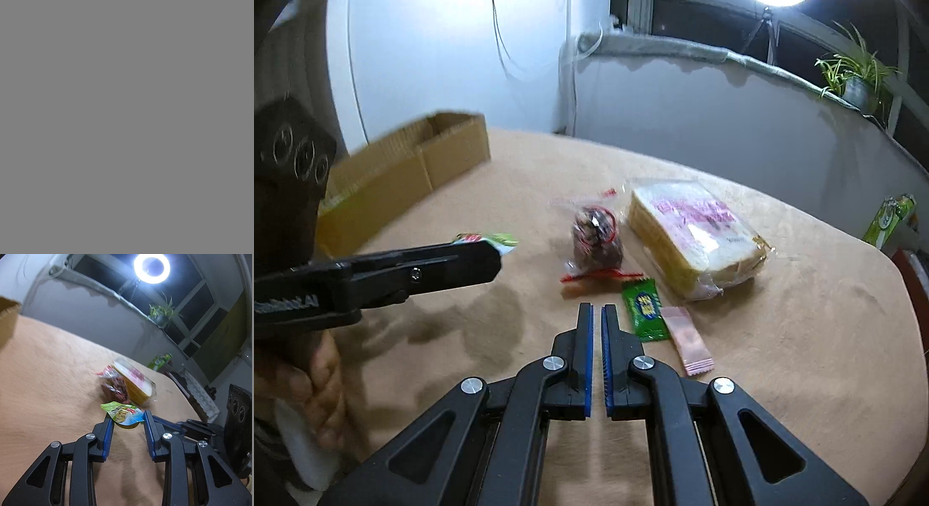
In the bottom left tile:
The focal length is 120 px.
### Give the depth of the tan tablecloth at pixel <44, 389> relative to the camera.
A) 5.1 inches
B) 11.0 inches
A) 5.1 inches

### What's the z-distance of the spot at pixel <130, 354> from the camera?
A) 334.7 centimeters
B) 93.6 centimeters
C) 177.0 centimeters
B) 93.6 centimeters

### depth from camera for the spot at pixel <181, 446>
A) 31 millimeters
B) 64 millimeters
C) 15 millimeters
B) 64 millimeters

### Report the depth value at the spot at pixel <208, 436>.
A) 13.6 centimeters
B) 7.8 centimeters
A) 13.6 centimeters

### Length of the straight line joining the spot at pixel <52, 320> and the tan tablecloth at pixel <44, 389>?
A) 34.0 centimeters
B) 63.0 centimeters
B) 63.0 centimeters

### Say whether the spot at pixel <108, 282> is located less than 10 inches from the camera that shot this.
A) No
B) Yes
A) No

